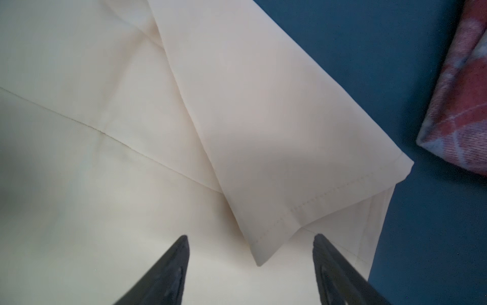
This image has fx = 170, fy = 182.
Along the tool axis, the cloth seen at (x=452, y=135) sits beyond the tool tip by 0.08m.
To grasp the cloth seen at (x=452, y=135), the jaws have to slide right.
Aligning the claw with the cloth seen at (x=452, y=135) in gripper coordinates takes 0.18m right and 0.03m up.
